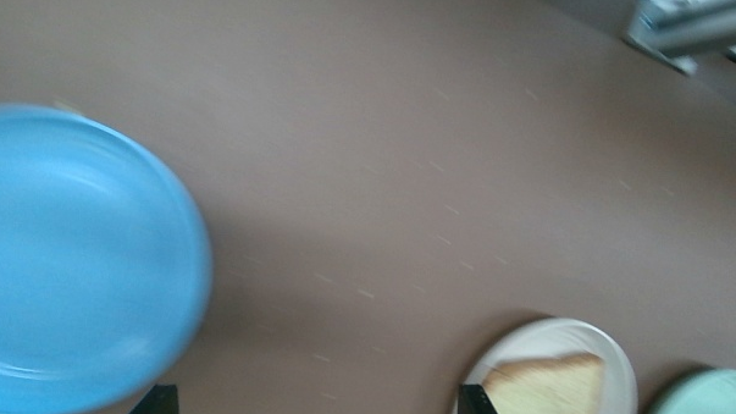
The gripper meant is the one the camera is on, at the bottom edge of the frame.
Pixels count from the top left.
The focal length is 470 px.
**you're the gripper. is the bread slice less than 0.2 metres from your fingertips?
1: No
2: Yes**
1

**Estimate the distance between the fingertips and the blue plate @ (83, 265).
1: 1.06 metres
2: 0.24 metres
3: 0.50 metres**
2

